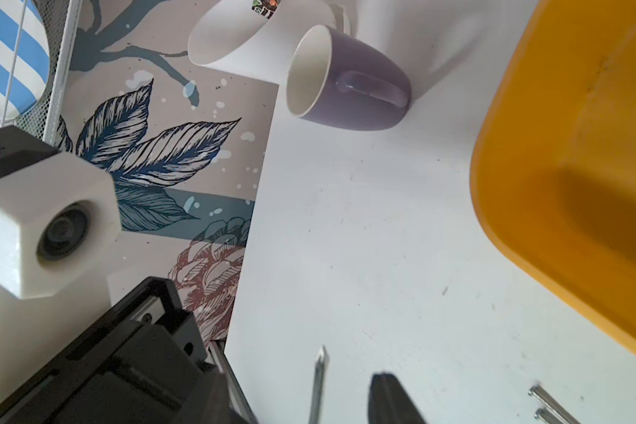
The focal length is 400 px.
[request] How long is the lilac mug at (348, 88), measured along its longest visible side in m? Just the number.
[reply] 0.12
